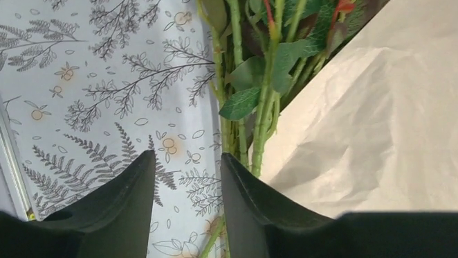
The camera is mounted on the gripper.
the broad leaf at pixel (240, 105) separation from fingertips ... 2.0 inches.
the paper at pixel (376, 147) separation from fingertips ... 5.6 inches.
